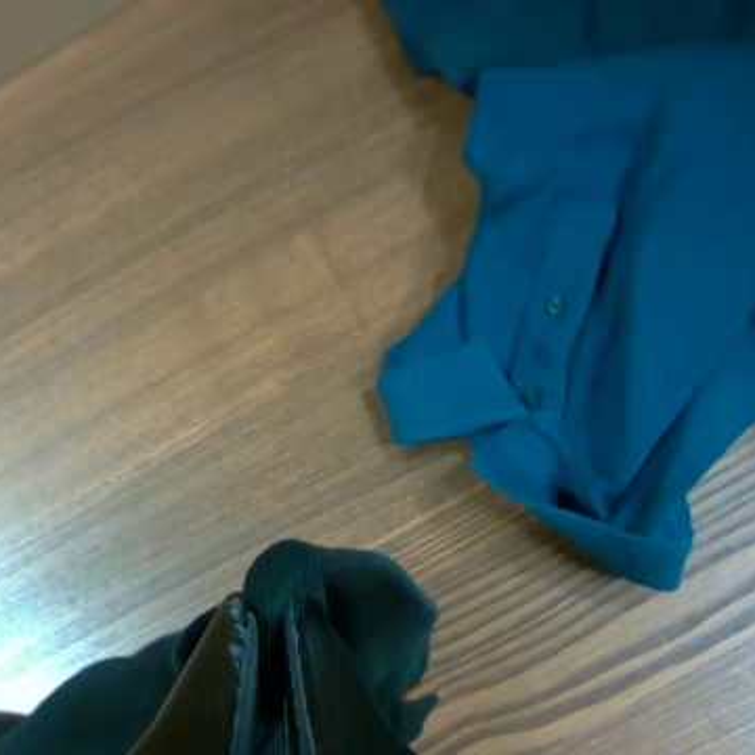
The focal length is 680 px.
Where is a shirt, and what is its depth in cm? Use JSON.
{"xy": [594, 357], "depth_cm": 39.6}
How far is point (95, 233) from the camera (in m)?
0.543
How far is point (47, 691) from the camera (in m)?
0.450
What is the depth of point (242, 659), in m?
0.071
